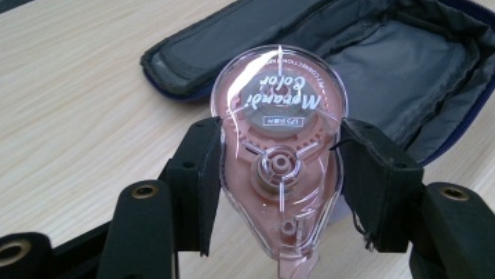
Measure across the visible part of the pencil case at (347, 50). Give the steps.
True size ≈ 24.2 cm
Opposite edges: (210, 15), (493, 88)
Size in the image = sqrt((493 - 210)^2 + (88 - 15)^2) = 292 px
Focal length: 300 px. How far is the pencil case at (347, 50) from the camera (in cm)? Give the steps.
Depth = focal length * true size / size in the image = 300 * 24.2 / 292 = 24.9 cm
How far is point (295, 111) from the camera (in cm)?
10.1
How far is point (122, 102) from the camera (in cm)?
25.6
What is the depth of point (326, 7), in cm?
25.2
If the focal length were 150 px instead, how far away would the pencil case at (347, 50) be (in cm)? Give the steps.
Depth = focal length * true size / size in the image = 150 * 24.2 / 292 = 12.4 cm
